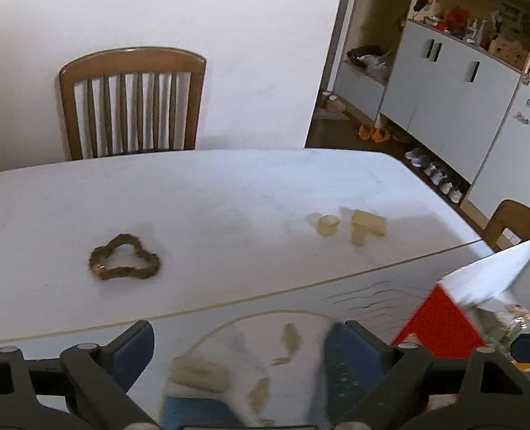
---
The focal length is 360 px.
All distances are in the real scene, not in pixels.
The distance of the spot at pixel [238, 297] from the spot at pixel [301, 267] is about 9.2 cm.
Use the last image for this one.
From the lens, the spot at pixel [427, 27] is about 208.8 cm away.
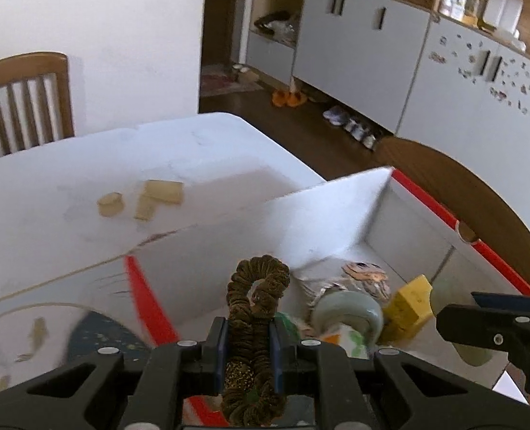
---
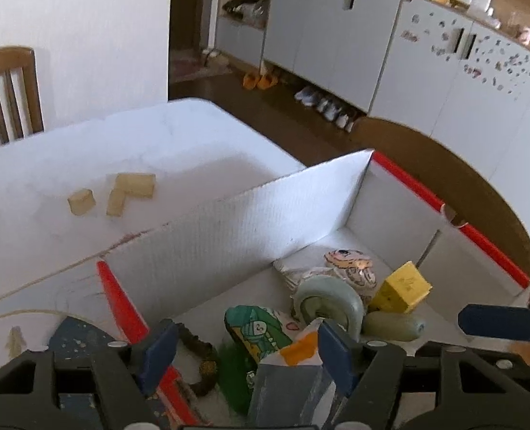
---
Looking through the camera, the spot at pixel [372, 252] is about 40.4 cm away.
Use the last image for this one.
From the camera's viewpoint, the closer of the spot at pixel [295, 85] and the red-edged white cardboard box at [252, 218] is the red-edged white cardboard box at [252, 218].
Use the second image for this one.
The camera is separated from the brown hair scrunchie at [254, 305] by 15.8 cm.
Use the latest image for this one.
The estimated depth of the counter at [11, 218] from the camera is 35.5 cm.
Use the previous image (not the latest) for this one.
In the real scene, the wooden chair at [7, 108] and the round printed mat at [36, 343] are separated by 102.8 cm, point to point.
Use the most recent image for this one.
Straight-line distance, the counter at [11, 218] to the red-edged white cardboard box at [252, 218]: 29.7 cm.
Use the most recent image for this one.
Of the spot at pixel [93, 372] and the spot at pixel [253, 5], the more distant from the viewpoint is the spot at pixel [253, 5].
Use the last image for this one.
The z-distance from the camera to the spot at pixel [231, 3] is 266.9 cm.
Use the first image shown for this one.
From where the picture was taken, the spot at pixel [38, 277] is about 33.8 cm away.
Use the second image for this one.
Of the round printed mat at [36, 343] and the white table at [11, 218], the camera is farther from the white table.
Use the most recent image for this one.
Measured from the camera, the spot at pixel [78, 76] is 107.5 cm away.
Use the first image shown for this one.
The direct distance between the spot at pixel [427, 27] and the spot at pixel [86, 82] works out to 222.0 cm.
